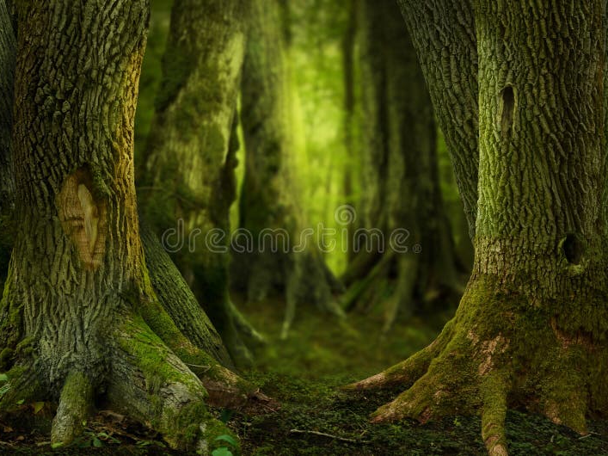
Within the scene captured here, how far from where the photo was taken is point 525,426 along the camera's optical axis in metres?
4.72

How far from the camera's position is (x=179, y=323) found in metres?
5.62

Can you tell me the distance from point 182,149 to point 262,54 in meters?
3.70

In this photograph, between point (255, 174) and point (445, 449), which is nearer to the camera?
point (445, 449)

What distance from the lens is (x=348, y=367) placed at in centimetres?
860

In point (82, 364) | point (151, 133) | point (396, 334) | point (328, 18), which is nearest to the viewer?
point (82, 364)

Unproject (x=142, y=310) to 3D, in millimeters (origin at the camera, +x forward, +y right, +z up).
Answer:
(4733, -1266, -643)

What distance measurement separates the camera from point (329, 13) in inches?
670

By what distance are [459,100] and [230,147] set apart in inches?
131

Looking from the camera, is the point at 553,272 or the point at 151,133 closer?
the point at 553,272

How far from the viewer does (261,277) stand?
32.6 feet

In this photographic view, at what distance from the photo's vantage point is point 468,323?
200 inches

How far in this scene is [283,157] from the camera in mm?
10245

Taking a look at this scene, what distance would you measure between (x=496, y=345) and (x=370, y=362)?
13.5 feet

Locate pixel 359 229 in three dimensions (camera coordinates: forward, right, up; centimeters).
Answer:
(1141, 103, -2)

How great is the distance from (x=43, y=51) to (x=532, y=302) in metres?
4.21

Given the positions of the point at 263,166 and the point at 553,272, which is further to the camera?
the point at 263,166

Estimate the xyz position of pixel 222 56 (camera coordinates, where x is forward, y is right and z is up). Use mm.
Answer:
(7477, -1008, 2117)

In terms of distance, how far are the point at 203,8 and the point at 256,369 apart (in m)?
4.43

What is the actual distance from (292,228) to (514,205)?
5.49 m

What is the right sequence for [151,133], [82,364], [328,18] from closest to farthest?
1. [82,364]
2. [151,133]
3. [328,18]

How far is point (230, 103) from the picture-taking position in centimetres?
757

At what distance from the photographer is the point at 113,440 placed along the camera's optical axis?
13.3 feet
